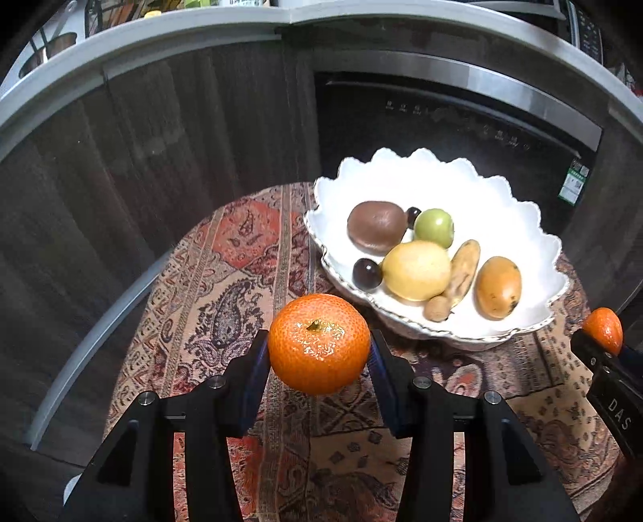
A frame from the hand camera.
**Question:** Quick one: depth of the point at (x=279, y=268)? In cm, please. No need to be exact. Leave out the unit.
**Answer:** 27

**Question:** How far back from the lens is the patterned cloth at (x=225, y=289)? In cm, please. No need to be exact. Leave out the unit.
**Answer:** 25

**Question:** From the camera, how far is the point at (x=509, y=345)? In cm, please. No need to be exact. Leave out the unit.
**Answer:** 18

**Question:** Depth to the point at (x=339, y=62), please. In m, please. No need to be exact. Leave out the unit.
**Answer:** 0.36

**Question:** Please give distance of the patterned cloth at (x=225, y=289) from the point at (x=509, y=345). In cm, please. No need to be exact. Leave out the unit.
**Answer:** 30

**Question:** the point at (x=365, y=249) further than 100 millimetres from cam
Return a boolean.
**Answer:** true

